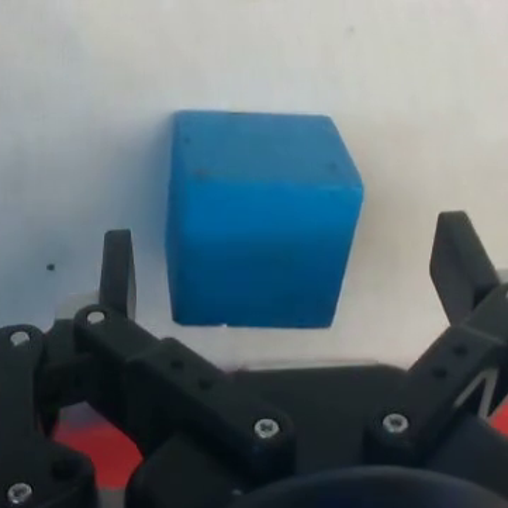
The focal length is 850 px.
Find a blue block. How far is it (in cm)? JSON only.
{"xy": [266, 186], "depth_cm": 23.4}
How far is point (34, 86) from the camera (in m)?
0.27
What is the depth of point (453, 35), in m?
0.26
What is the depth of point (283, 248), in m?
0.24
